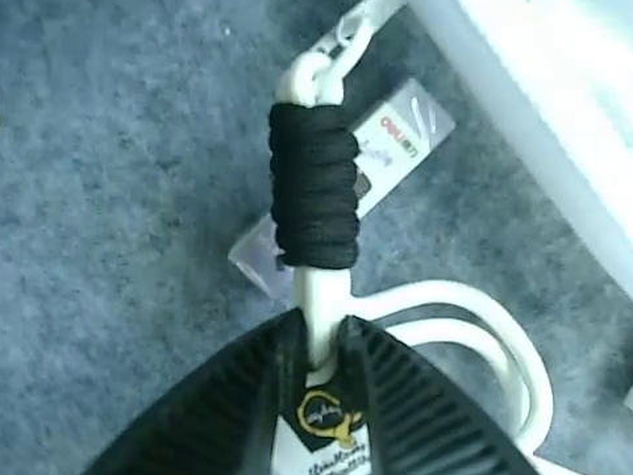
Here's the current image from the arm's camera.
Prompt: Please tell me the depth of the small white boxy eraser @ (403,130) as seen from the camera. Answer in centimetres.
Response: Looks like 13.6 cm.

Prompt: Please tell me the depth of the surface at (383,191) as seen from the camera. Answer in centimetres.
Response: Looks like 13.9 cm.

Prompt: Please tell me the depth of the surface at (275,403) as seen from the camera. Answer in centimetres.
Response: Looks like 11.0 cm.

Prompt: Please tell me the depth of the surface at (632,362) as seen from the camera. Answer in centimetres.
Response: Looks like 16.4 cm.

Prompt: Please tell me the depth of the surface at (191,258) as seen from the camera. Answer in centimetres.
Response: Looks like 15.8 cm.

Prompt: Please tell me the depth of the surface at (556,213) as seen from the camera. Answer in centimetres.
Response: Looks like 15.5 cm.

